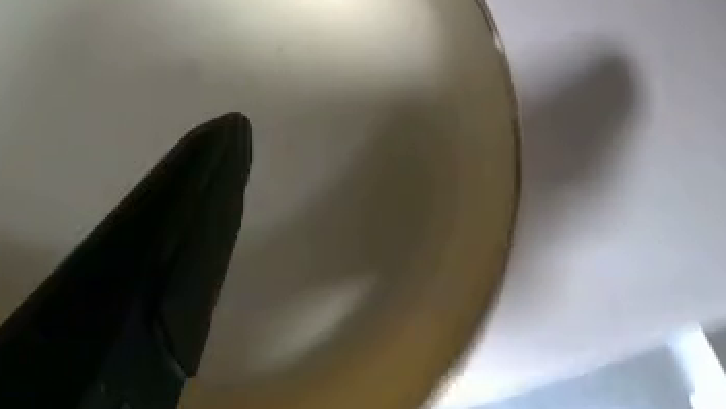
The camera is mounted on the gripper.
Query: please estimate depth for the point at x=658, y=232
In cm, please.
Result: 15.7 centimeters
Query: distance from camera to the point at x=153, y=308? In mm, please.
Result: 94 millimeters
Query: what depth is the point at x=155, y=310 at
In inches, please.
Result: 3.7 inches
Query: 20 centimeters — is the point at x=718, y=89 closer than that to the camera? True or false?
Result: true
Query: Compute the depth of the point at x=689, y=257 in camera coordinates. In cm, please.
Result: 15.7 centimeters
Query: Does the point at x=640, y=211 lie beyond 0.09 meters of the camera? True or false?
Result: true
